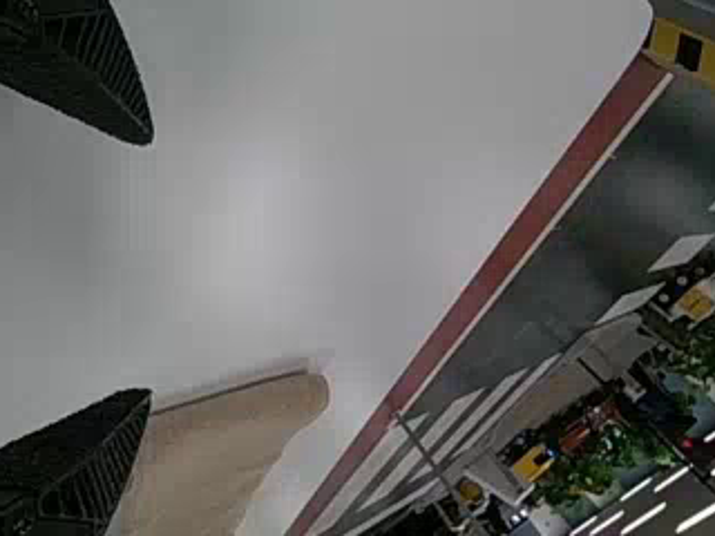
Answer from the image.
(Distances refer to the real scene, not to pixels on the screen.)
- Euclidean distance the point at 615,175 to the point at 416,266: 9.9 feet
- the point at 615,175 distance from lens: 9.8 feet
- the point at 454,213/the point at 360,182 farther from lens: The point at 454,213
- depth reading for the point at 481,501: 25.8 feet
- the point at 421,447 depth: 11.4 feet
